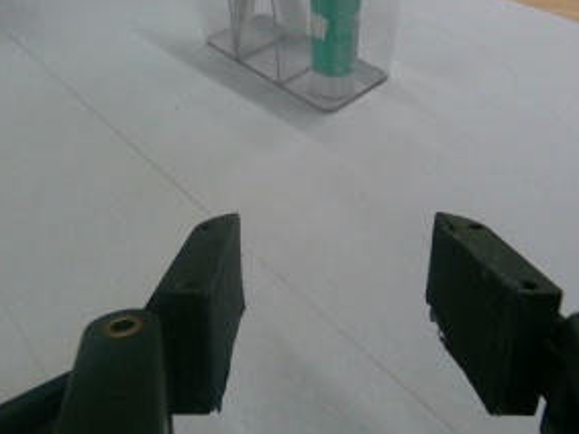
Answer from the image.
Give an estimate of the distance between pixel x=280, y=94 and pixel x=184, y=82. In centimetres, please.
Looks like 6.5 cm.
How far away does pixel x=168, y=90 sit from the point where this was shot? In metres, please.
0.284 m, roughly.
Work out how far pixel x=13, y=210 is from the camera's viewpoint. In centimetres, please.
It's about 22.4 cm away.
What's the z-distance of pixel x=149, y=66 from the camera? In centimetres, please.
30.4 cm or so.
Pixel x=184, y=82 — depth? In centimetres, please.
Its depth is about 29.0 cm.
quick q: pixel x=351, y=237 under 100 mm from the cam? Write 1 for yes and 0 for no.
0
